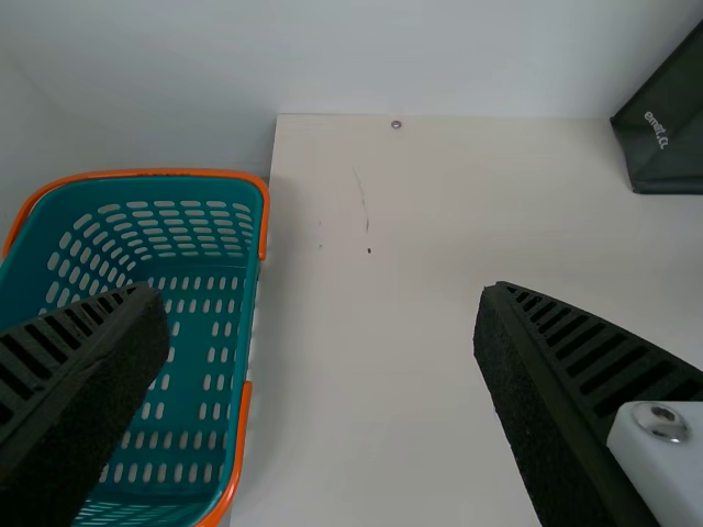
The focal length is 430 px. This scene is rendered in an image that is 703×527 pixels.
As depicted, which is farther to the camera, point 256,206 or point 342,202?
point 342,202

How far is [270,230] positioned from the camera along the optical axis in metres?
0.531

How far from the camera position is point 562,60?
54.2 centimetres

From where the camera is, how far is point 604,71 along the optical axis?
0.556m

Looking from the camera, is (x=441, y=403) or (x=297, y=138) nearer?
(x=441, y=403)

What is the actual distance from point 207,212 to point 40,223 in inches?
7.24

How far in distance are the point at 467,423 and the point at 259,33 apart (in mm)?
497

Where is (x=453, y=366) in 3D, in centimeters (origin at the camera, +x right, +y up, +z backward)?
(10.7, -11.5, -45.1)

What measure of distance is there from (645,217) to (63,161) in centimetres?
81.7

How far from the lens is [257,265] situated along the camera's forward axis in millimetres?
443

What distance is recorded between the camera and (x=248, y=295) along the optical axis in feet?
1.409

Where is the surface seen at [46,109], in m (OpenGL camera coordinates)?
(-0.428, 0.207, -0.594)

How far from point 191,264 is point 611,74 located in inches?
25.69

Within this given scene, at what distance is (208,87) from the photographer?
580 millimetres

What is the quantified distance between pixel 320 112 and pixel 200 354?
38.5 cm

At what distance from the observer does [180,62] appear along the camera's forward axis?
0.544 m

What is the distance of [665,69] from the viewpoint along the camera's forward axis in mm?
529

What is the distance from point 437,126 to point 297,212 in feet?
0.791

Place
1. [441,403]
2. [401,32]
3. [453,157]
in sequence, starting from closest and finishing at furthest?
[441,403] → [401,32] → [453,157]

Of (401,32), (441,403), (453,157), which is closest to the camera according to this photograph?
(441,403)

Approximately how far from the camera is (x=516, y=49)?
0.529 m

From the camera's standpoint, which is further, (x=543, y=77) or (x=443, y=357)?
(x=543, y=77)

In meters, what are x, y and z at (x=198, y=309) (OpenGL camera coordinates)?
(-0.229, -0.078, -0.638)
